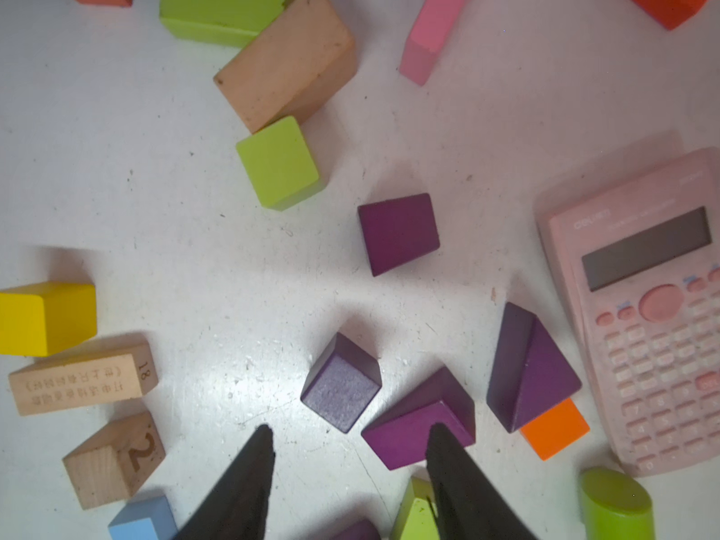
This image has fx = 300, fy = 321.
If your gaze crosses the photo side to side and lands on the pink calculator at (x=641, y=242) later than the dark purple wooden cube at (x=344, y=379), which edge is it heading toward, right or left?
right
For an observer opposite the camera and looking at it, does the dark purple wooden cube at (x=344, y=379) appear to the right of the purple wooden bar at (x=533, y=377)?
yes
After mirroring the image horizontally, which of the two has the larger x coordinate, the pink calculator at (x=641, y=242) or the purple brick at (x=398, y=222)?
the purple brick
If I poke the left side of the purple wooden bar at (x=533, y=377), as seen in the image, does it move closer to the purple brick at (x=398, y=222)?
no
